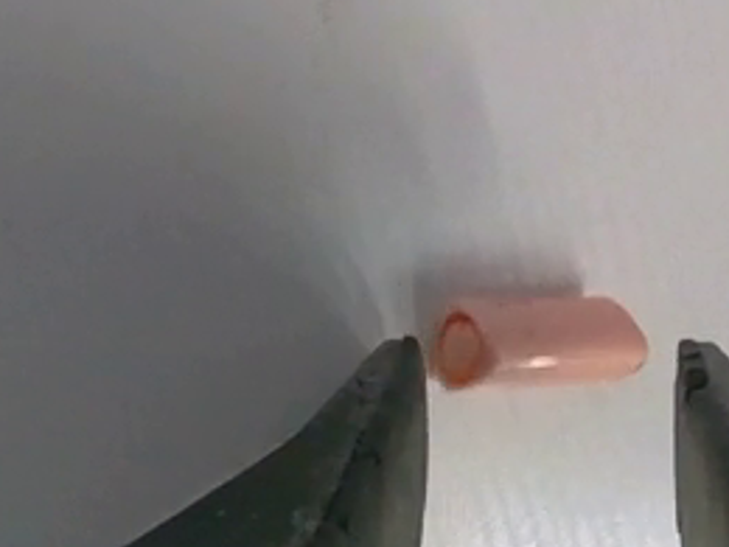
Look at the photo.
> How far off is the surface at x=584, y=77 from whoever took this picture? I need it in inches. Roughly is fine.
It's about 7 in away.
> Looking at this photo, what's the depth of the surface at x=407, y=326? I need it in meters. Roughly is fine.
I'd say 0.15 m.
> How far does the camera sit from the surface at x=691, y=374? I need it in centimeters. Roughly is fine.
Its depth is about 13 cm.
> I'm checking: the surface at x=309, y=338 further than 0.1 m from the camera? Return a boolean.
true
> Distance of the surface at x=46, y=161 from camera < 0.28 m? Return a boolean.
true
